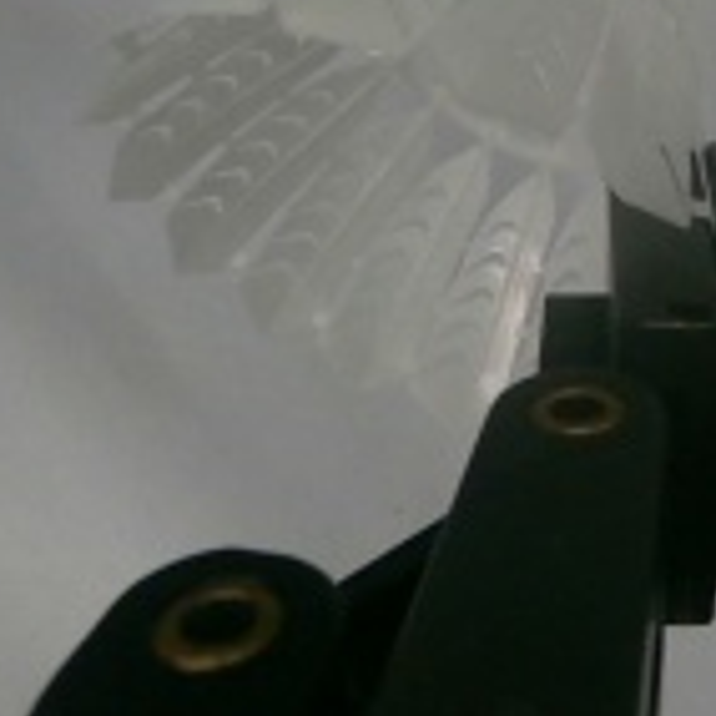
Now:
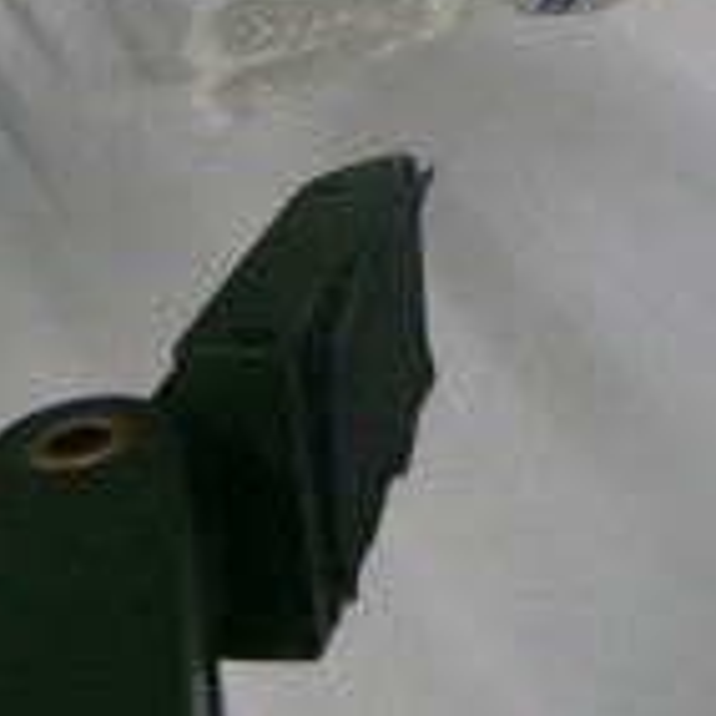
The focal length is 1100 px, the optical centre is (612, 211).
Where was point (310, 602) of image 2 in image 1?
on the gripper
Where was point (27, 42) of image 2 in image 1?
out of view
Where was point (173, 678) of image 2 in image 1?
on the gripper
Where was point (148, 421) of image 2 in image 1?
on the gripper
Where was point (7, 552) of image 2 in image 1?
on the gripper
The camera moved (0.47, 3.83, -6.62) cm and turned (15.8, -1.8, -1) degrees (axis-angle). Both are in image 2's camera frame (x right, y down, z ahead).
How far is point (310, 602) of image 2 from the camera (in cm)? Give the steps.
Same point in image 1: it moves with the camera, so can't triangulate
Depth by eye ~ 7.5 cm
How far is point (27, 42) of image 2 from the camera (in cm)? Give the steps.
Same point in image 1: out of view, so can't triangulate
Depth by eye ~ 30.6 cm
